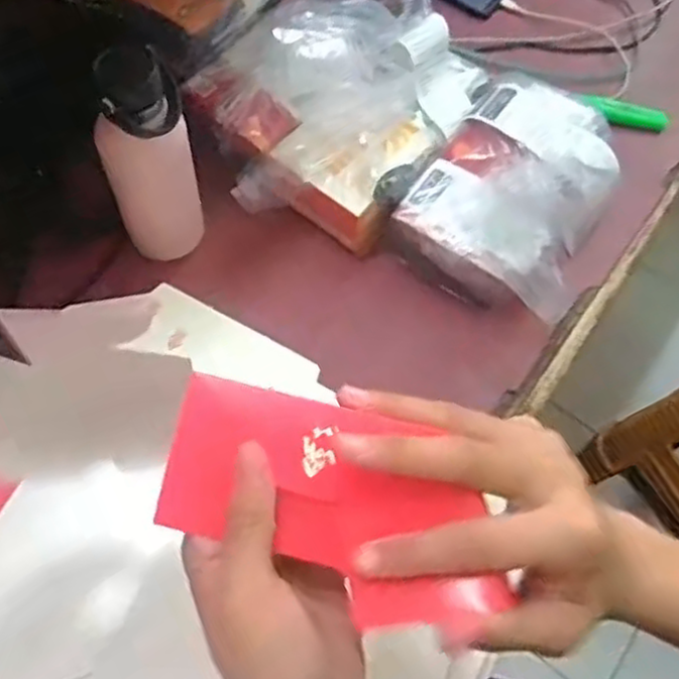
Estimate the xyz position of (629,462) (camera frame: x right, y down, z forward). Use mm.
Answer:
(464, 191, 1266)

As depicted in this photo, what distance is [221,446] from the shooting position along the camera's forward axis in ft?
0.935

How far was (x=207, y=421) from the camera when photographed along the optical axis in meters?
0.285

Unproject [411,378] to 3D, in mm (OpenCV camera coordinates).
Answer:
(64, 33, 694)

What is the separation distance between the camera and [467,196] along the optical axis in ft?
2.170

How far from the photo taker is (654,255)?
1711 millimetres

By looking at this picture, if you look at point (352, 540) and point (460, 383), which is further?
point (460, 383)

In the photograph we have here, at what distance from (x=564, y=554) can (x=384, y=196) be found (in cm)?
42.8

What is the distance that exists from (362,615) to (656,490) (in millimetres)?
1084

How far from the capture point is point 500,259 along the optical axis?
2.087 feet

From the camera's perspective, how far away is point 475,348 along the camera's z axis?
2.270ft

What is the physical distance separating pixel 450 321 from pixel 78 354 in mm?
331

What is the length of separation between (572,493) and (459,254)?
0.381 m

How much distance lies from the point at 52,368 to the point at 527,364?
0.414 meters

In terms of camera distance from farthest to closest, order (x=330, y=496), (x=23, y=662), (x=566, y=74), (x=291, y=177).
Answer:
(x=566, y=74), (x=291, y=177), (x=23, y=662), (x=330, y=496)

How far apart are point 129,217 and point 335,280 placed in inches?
7.59

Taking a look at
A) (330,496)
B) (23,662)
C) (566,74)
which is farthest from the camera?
(566,74)

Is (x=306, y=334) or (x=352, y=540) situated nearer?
(x=352, y=540)

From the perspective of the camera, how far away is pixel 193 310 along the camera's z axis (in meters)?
0.675

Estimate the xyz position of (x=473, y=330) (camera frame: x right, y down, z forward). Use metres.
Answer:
(0.120, -0.011, 0.690)

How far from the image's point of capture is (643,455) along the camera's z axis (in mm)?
1231

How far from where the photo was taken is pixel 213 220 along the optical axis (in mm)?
689
